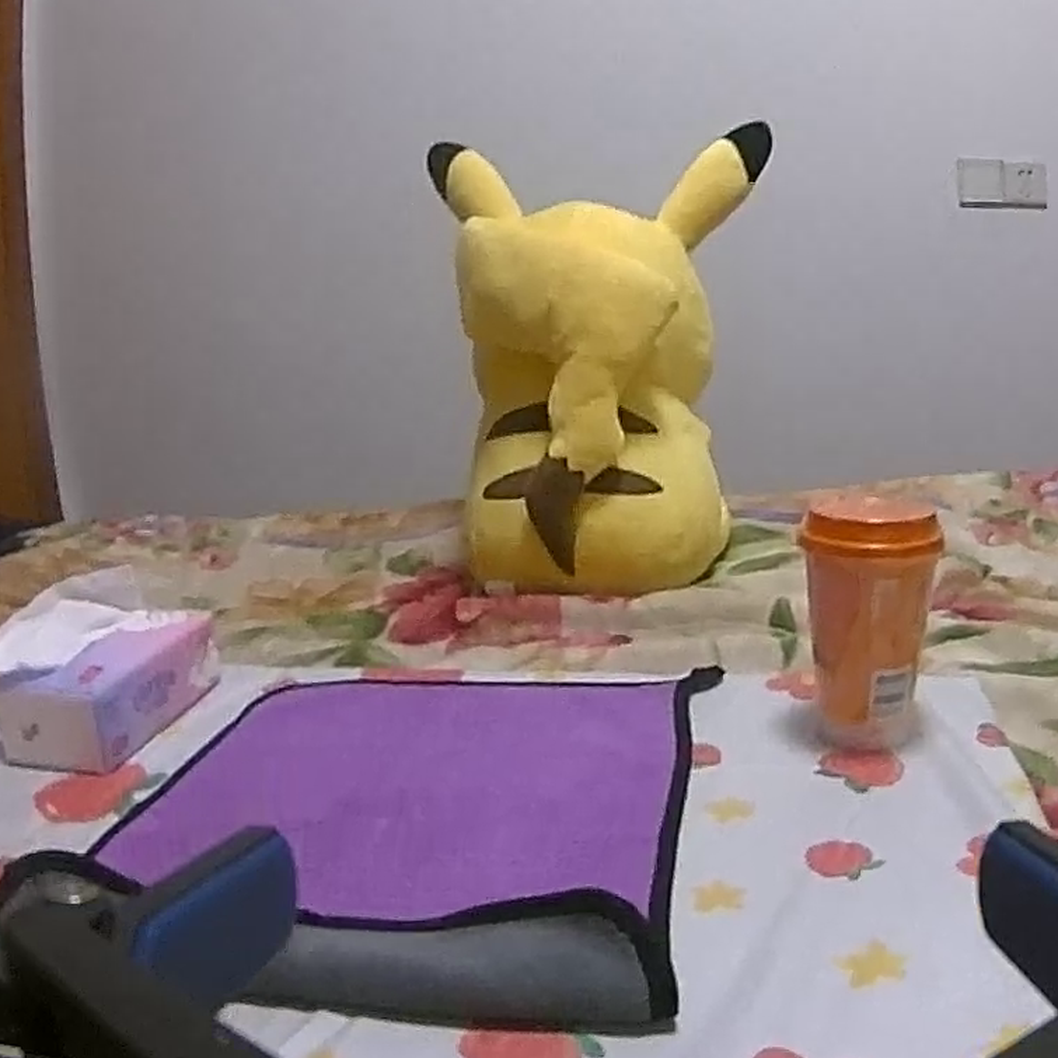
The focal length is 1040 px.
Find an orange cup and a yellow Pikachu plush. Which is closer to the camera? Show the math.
Orange cup: pixel (875, 552), depth ≈ 54.3 cm
Yellow Pikachu plush: pixel (594, 489), depth ≈ 88.9 cm
Compare the depths: 54.3 < 88.9
Answer: orange cup
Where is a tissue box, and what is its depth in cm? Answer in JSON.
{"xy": [80, 718], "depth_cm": 55.8}
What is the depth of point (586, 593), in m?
0.914
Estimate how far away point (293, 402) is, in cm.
195.9
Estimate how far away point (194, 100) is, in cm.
178.4
